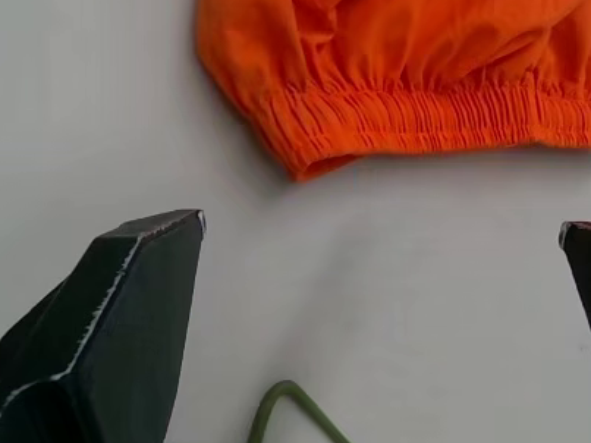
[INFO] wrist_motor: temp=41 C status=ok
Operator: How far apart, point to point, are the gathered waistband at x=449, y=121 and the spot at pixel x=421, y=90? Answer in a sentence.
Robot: I get 16 mm.
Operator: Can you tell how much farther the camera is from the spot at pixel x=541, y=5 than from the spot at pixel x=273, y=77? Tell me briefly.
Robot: Around 44 mm, I think.
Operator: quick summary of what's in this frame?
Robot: Orange fabric with a gathered elastic edge lies on a pale grey surface, with dark gripper fingers at the sides and part of a thin green cord-like item at the bottom.
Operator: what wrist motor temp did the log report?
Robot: The log reported a wrist motor temp of 41 C.
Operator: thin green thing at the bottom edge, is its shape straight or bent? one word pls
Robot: Bent
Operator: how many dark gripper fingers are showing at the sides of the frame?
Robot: Two gripper fingers are showing.
